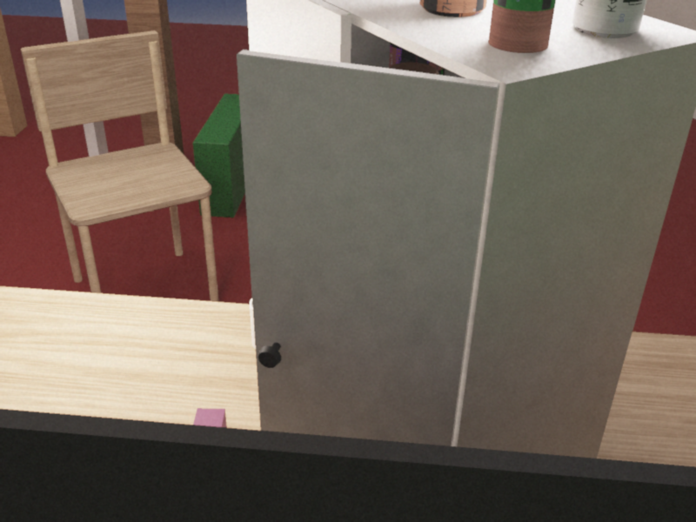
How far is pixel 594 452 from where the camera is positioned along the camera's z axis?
3.673ft

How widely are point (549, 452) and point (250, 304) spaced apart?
24.02 inches

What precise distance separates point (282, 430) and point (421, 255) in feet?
1.13

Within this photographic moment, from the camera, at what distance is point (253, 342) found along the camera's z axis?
1435mm

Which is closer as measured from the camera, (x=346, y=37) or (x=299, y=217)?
(x=299, y=217)

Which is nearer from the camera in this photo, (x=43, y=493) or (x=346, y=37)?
(x=43, y=493)

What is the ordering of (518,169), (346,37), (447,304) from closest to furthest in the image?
(518,169) → (447,304) → (346,37)

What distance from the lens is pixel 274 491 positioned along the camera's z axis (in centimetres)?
61.1

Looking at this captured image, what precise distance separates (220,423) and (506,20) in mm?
776

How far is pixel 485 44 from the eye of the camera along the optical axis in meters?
0.76

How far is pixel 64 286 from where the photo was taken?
272.1 centimetres

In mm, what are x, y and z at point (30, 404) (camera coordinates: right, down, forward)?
(-547, 248, 1304)

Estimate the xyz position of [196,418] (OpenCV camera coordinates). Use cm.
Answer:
(-24.4, 25.4, 121.9)

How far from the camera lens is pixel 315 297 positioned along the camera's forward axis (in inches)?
33.30

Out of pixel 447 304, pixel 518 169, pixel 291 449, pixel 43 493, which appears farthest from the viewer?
pixel 447 304

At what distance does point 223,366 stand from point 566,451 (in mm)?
634

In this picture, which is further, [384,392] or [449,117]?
[384,392]

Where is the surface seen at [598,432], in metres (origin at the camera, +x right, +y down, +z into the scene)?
(0.361, 0.248, 1.093)

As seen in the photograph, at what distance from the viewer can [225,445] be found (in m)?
0.59

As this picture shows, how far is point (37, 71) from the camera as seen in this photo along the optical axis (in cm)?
233.0

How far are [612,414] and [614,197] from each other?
0.60 m

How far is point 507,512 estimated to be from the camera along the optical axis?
1.960 ft

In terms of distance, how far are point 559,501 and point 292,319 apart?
0.39 metres
